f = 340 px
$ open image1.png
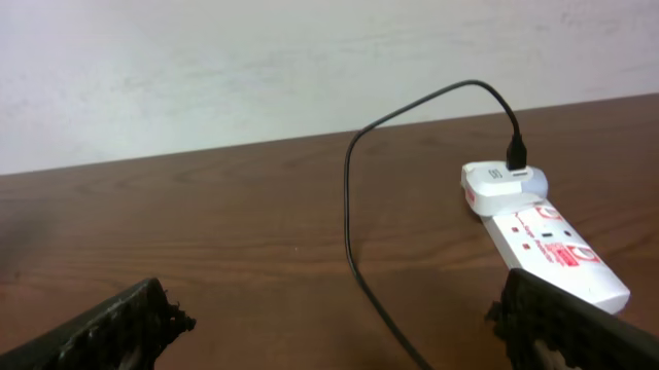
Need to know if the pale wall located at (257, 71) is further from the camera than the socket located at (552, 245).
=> Yes.
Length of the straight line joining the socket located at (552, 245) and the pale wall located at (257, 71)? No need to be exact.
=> Around 50 cm, point to point.
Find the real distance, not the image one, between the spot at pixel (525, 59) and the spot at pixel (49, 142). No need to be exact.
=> Close to 91 cm.
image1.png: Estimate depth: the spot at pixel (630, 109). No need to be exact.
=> Depth: 53 cm.
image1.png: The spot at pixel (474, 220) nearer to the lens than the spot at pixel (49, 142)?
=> Yes.
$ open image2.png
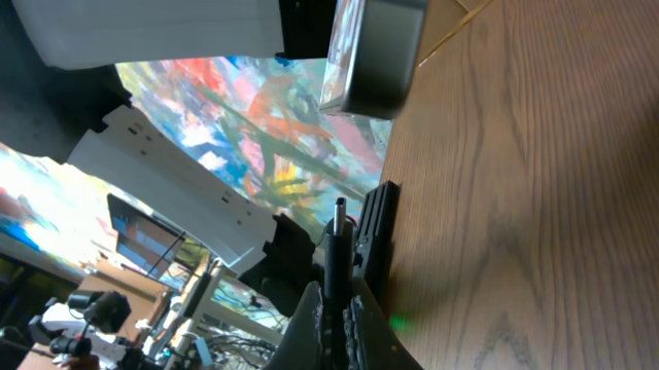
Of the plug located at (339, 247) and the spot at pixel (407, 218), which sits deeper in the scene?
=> The spot at pixel (407, 218), I'd say.
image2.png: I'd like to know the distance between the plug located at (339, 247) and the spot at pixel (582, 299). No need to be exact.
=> It comes to 22 cm.
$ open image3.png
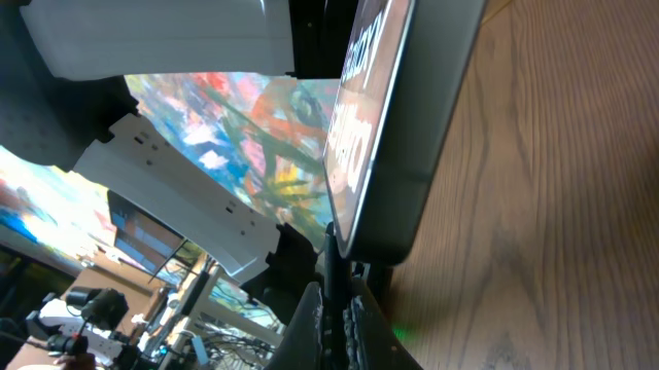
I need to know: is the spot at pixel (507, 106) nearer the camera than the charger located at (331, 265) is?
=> No.
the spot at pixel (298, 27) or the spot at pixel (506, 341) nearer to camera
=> The spot at pixel (298, 27) is closer.
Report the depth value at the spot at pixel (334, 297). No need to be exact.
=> The spot at pixel (334, 297) sits about 9 cm away.
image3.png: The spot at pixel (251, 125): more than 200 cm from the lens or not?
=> No.
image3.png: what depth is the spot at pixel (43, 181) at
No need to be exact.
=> I'd say 218 cm.
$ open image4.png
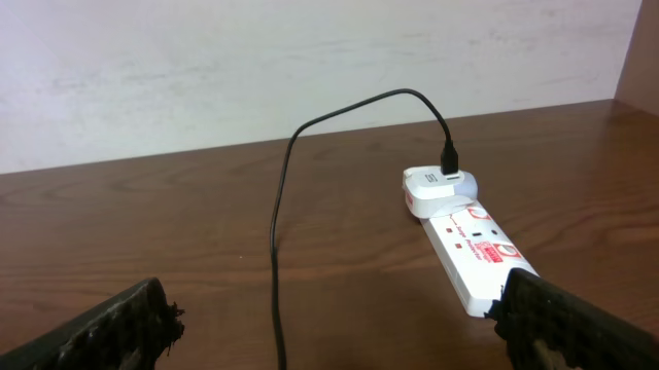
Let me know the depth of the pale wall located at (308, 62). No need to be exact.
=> 56 cm.
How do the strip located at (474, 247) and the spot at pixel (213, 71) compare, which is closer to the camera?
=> The strip located at (474, 247) is the nearer one.
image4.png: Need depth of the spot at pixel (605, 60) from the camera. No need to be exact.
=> Around 60 cm.
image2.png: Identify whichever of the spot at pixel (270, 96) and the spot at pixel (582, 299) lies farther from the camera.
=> I'd go with the spot at pixel (270, 96).
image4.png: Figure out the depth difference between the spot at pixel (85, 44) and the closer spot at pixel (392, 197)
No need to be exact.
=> by 10 cm
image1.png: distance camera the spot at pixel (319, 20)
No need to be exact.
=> The spot at pixel (319, 20) sits about 53 cm away.
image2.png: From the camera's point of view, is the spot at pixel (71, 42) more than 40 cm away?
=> No.
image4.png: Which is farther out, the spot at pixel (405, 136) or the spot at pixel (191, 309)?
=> It's the spot at pixel (405, 136).
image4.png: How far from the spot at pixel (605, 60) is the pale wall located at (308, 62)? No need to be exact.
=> Around 53 cm, point to point.
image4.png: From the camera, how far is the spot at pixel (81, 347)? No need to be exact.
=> 6 cm.
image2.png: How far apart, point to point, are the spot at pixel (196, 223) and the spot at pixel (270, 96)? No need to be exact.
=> Roughly 68 cm.
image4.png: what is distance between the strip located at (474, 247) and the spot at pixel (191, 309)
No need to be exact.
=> Approximately 27 cm.
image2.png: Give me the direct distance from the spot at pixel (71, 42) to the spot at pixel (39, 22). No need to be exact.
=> Estimated: 2 cm.
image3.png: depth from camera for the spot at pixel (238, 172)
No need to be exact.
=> About 126 cm from the camera.
